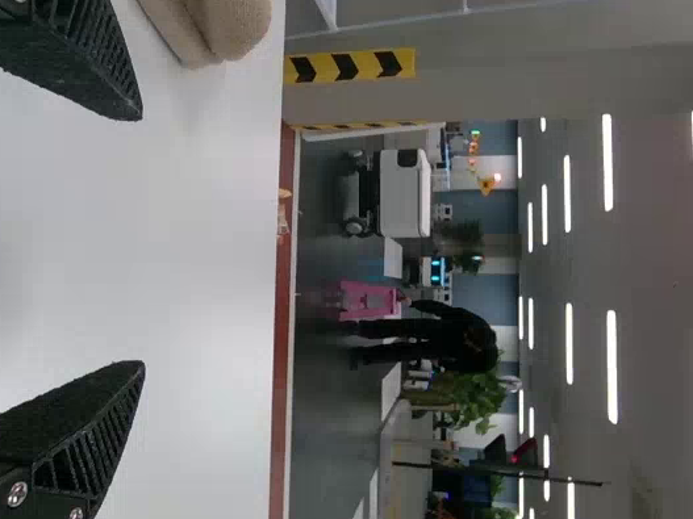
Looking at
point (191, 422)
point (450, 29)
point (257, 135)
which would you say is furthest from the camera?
point (450, 29)

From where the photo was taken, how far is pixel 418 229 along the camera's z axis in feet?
14.139

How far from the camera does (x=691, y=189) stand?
3852mm

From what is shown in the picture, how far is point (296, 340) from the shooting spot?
3238mm

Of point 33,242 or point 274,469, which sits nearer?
point 33,242

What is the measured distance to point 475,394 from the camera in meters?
8.544

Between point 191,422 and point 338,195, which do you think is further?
point 338,195

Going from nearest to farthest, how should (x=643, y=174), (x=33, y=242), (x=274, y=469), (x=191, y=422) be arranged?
(x=33, y=242) < (x=191, y=422) < (x=274, y=469) < (x=643, y=174)

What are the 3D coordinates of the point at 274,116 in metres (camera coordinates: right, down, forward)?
(-0.077, -0.153, 0.546)

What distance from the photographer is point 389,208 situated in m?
4.320

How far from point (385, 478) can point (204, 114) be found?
6592 millimetres

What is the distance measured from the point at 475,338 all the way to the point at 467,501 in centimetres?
613.2

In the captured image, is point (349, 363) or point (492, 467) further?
point (492, 467)

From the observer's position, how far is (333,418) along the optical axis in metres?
4.184

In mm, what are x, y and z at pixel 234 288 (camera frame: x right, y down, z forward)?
(-99, 26, 463)

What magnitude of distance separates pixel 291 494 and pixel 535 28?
282.5cm

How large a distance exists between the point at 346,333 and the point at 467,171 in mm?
4564

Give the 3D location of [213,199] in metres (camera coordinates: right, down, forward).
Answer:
(-0.108, -0.050, 0.422)

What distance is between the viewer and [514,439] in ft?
29.033

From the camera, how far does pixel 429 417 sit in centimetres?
914.5

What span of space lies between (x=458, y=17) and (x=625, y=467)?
529.1cm

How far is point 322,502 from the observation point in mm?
3887

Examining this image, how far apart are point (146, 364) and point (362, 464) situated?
5375mm
